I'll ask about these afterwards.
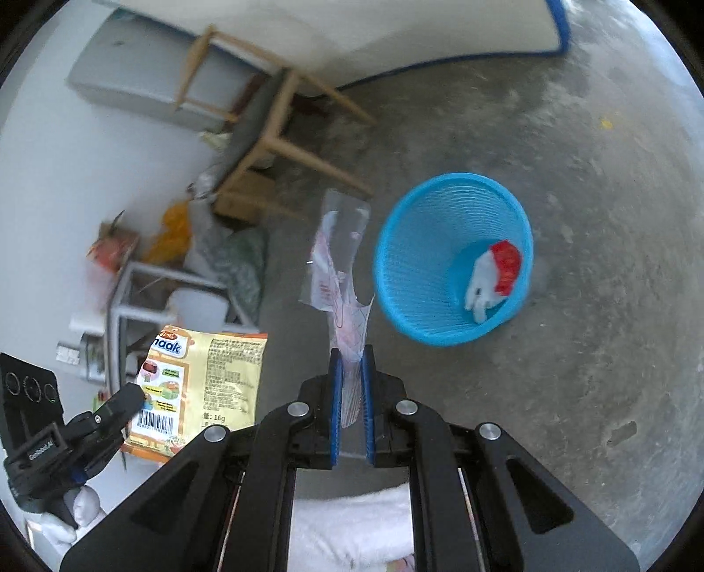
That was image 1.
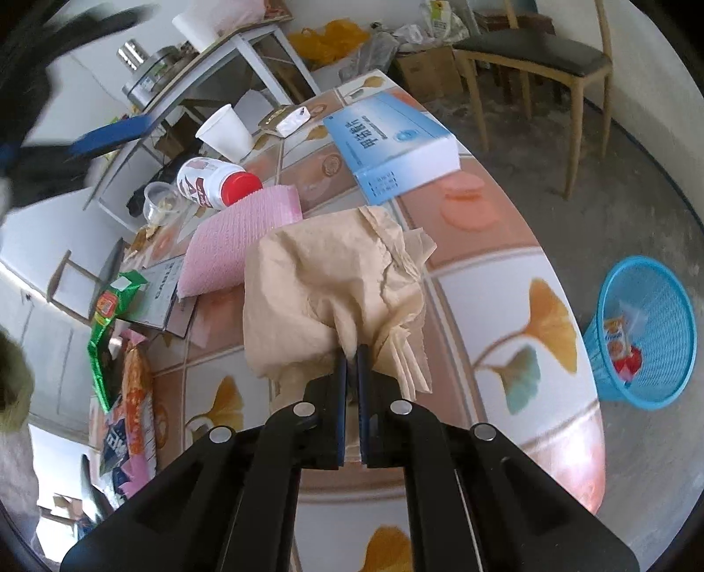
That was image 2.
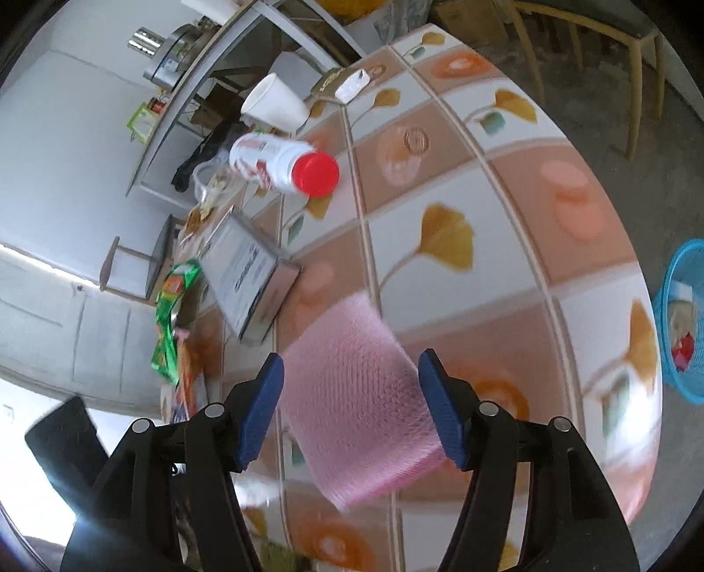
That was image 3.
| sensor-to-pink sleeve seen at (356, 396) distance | 0.14m. |
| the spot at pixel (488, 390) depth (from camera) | 0.11m. |
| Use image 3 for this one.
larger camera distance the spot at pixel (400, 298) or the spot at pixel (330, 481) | The spot at pixel (400, 298). |
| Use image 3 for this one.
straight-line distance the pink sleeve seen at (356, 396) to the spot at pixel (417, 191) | 0.14m. |
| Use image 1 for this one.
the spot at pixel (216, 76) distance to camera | 1.08m. |
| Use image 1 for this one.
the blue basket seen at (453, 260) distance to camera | 0.55m. |
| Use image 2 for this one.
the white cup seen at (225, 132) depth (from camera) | 0.33m. |
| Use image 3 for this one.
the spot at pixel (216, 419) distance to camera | 0.07m. |
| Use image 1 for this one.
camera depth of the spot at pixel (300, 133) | 1.33m. |
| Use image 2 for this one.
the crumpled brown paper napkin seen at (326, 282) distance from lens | 0.11m. |
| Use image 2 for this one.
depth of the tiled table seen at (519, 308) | 0.11m. |
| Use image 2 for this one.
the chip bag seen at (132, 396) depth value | 0.13m. |
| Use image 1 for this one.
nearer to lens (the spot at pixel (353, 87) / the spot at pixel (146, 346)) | The spot at pixel (353, 87). |
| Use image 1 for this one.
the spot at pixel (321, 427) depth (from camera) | 0.07m. |
